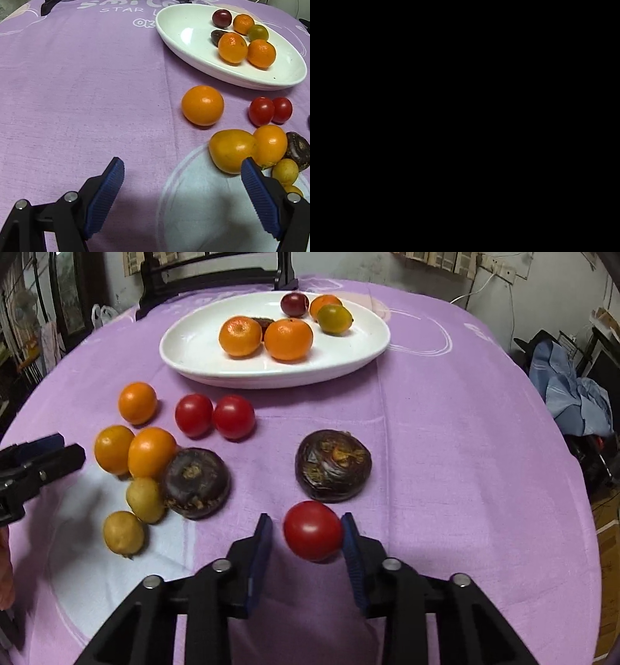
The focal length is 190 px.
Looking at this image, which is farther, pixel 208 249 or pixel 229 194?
pixel 229 194

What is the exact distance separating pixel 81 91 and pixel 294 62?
0.33 m

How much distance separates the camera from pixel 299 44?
1.038 feet

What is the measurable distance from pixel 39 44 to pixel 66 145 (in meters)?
0.20

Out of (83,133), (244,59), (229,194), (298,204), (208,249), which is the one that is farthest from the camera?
(244,59)

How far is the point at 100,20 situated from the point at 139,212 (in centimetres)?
30.5

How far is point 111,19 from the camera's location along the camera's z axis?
291mm

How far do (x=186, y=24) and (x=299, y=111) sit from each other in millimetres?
235

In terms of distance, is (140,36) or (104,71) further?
(140,36)

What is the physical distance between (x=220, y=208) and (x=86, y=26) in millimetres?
317

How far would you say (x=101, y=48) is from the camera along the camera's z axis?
235mm

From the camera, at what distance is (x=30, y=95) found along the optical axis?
17.7cm

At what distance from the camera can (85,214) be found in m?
0.07

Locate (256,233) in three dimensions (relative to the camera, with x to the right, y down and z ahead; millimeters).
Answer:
(75, 87, 114)

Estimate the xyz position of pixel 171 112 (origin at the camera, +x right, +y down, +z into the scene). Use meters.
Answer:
(0.016, -0.013, 0.181)

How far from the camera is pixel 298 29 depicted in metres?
0.37

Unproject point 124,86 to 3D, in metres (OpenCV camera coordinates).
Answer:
(-0.033, -0.041, 0.196)

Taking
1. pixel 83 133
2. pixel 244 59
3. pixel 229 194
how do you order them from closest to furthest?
pixel 229 194 → pixel 83 133 → pixel 244 59

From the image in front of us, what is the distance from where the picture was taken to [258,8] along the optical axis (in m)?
0.42

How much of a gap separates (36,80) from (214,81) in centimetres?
21.8

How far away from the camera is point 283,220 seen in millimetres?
58

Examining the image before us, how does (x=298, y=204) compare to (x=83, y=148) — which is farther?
(x=83, y=148)

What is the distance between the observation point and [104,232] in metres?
0.11
